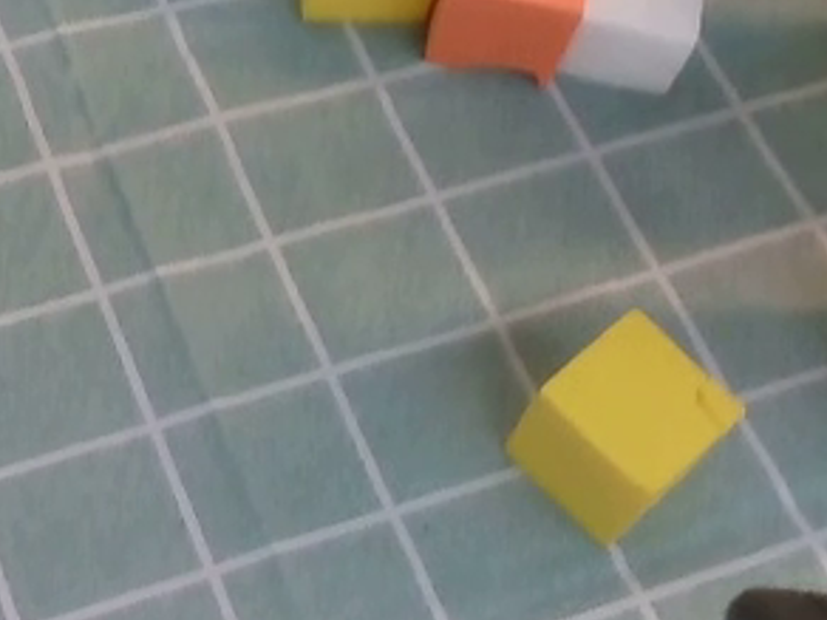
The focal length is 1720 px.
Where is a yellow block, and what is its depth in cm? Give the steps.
Location: (630, 414)
Endpoints: (549, 495), (687, 357)
Size in the image = sqrt((687 - 549)^2 + (495 - 357)^2) = 195 px
True size ≈ 4.7 cm
Distance = focal length * true size / size in the image = 1720 * 4.7 / 195 = 41.5 cm
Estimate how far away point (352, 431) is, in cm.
42.8
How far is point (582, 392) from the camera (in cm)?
39.9
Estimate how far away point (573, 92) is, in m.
0.486
